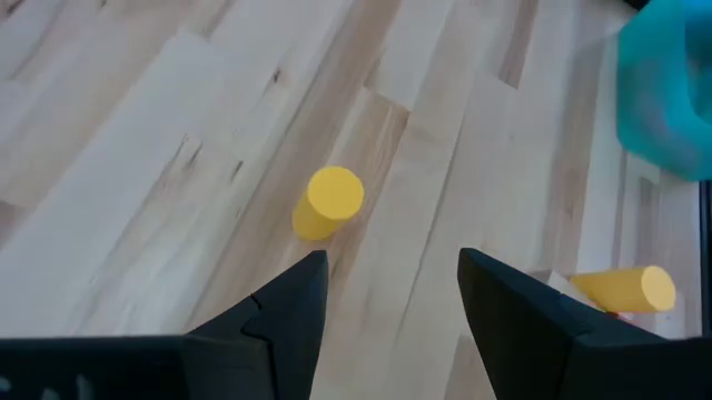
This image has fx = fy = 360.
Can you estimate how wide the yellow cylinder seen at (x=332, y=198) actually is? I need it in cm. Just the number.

2.6

